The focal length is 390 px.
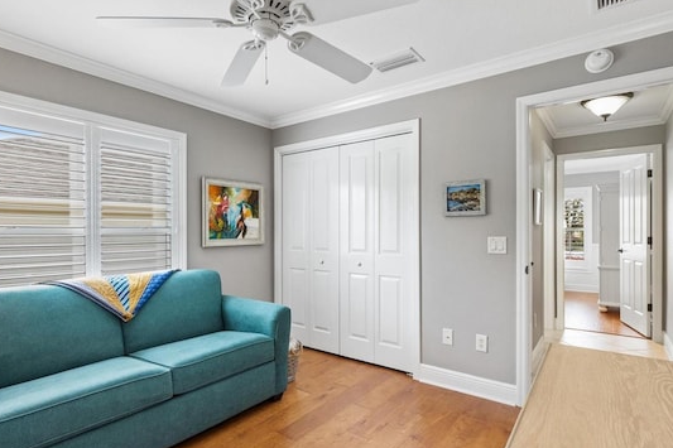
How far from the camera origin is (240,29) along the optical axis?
2.34m

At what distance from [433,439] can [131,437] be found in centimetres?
167

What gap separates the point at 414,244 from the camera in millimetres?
3247

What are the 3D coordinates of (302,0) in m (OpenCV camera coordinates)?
(-0.14, -0.87, 1.53)

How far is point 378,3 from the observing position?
1519 mm

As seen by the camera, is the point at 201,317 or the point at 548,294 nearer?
the point at 201,317

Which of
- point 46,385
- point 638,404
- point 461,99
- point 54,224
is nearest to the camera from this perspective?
point 638,404

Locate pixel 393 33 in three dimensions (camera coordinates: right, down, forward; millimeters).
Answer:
(347, -1175, 2437)

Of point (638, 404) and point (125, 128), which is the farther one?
point (125, 128)

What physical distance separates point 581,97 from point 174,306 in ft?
10.2

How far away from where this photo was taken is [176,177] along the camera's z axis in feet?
10.8

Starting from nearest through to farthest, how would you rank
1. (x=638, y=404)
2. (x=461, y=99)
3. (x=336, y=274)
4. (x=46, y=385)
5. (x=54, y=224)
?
(x=638, y=404) → (x=46, y=385) → (x=54, y=224) → (x=461, y=99) → (x=336, y=274)

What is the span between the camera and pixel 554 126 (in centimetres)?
444

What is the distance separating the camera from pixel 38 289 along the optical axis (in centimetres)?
220

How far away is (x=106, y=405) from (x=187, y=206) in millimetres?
1908

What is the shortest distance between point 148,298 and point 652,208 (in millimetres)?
4994

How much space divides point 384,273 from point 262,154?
1.84 m

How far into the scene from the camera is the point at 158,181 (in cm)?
320

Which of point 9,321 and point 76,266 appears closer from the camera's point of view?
point 9,321

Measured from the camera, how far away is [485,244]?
2915 millimetres

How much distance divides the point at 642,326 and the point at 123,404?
208 inches

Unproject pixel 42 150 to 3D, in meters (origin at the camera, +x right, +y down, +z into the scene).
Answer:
(-1.97, -0.49, 2.53)

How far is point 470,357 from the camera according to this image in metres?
2.96
